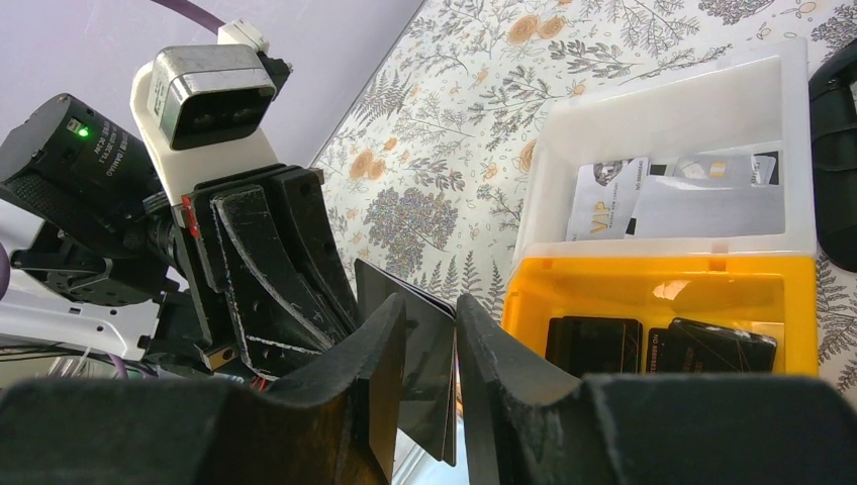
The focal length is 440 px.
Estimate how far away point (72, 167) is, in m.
0.216
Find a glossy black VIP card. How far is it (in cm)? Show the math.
Location: (593, 344)
Opposite edges: (547, 345), (639, 349)
Size in the image = sqrt((639 - 547)**2 + (349 - 345)**2) = 92 px
Physical size ~ 6.1 cm
Distance = focal length * physical size / size in the image = 440 * 6.1 / 92 = 29.2 cm
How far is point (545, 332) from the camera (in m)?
0.323
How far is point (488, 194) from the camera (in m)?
0.428
